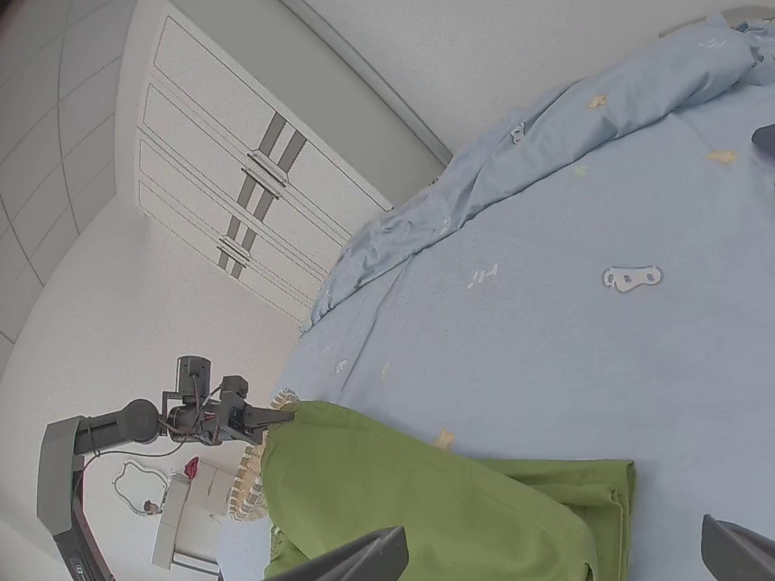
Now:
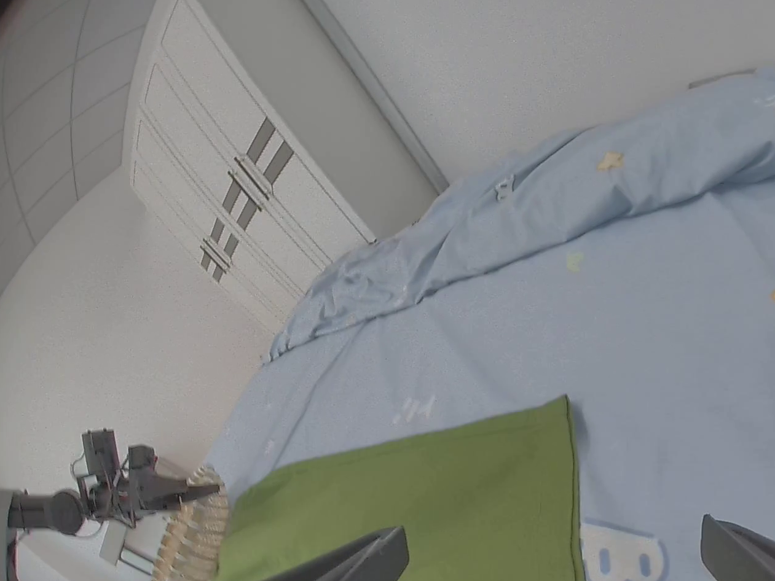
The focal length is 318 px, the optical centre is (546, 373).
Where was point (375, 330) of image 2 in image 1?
[426, 256]
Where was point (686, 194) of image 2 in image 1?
[654, 117]
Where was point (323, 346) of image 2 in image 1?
[372, 287]
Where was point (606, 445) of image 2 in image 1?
[618, 240]
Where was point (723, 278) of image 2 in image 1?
[678, 156]
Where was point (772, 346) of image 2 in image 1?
[707, 178]
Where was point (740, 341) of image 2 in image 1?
[688, 180]
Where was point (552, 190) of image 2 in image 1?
[558, 128]
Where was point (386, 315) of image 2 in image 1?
[432, 245]
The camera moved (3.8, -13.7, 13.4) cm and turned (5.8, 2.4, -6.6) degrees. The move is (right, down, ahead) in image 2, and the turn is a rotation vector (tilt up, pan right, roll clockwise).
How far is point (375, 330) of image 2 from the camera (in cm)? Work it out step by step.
Same point in image 1: (426, 256)
Lens distortion: too large to triangulate
Depth ≈ 49.8 cm
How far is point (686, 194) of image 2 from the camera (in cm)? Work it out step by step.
Same point in image 1: (654, 117)
Lens distortion: too large to triangulate
Depth ≈ 30.7 cm
